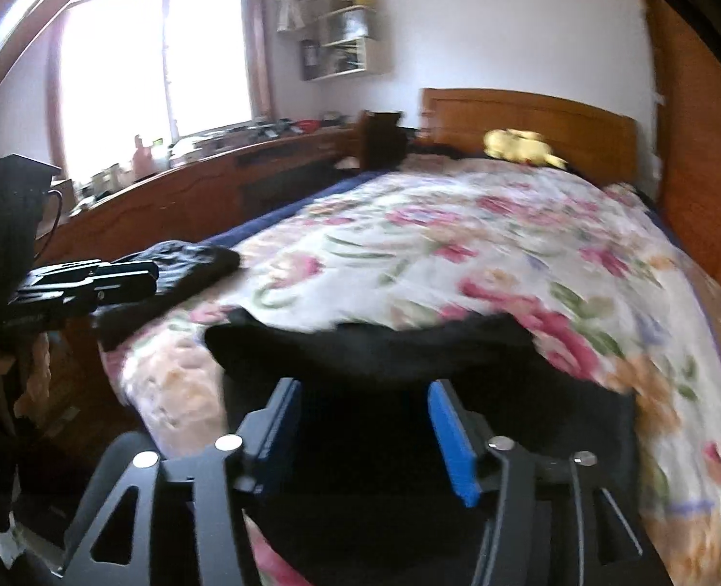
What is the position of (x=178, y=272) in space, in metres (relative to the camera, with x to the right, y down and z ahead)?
(-0.363, -0.047, 0.550)

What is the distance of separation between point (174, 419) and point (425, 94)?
2015mm

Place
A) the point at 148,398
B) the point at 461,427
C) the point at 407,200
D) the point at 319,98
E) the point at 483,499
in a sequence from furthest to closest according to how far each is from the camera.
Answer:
the point at 319,98, the point at 407,200, the point at 148,398, the point at 461,427, the point at 483,499

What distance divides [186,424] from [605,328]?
1.999 feet

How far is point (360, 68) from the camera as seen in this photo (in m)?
1.63

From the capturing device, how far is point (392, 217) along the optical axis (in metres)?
0.86

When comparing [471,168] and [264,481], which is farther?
[471,168]

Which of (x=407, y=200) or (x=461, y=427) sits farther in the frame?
(x=407, y=200)

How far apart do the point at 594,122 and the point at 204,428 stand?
2.01 m

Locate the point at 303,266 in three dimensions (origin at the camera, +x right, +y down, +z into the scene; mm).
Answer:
(-118, -55, 637)

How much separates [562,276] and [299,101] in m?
2.08

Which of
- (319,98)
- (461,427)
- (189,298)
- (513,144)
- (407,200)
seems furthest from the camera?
(319,98)

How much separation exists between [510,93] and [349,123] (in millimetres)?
1148

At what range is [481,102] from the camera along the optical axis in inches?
57.98

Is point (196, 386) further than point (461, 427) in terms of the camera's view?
Yes

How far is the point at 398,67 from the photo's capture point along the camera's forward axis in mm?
1647

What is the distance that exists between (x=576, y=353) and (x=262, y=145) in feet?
4.93

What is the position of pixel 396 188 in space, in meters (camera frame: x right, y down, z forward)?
(0.134, -0.400, 1.146)

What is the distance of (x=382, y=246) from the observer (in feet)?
2.27

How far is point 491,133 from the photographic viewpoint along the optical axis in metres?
1.42

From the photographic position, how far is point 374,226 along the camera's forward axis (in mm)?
802

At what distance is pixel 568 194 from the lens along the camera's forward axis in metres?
1.06

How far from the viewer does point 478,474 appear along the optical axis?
0.07 metres
